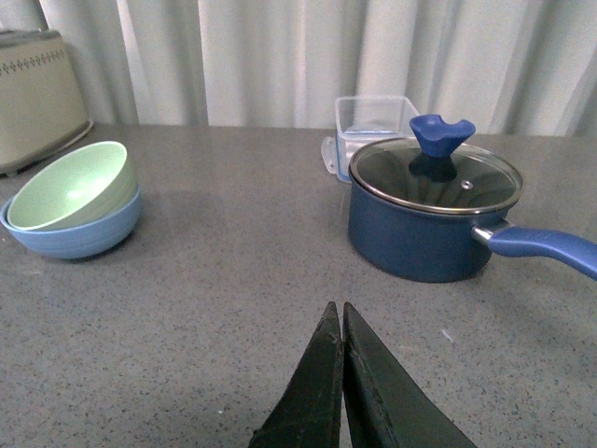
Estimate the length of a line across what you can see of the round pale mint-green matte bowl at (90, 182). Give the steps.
Actual span ≈ 13.6 cm
Edges: (7, 214), (133, 167)
Span in the image = √((133 - 7)² + (214 - 167)²) = 134 px
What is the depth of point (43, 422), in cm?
25.2
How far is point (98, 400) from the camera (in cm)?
26.4
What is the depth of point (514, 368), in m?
0.288
